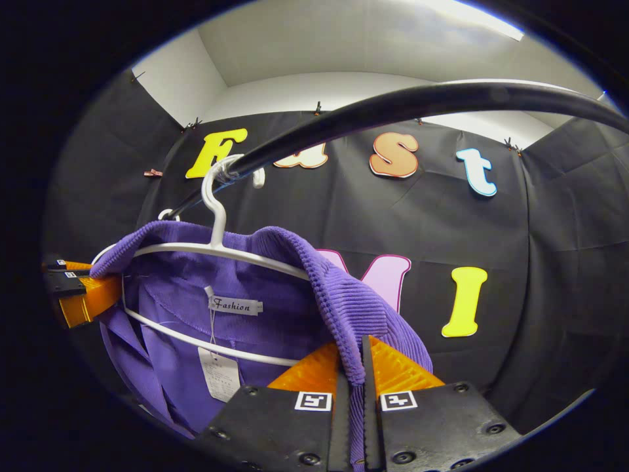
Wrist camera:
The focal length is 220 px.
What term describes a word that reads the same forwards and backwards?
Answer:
Such a word is called a palindrome.
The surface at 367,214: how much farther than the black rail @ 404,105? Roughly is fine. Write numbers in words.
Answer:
sixty-one centimetres
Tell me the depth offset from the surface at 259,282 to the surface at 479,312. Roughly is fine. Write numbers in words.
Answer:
thirty-nine centimetres
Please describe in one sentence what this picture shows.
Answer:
A fisheye view shows gripper jaws holding a purple ribbed garment on a white hanger, with large colourful letters mounted on black fabric behind it.
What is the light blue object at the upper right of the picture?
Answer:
It is a decorative letter "t".
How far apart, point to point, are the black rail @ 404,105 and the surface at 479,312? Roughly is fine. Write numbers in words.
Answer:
eighty-six centimetres
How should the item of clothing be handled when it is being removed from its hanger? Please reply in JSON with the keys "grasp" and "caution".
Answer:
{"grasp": "Hold the fabric gently near the collar or shoulder while steadying the hanger.", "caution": "Ease the fabric off the hanger without pulling sharply, and avoid snagging the attached tags."}
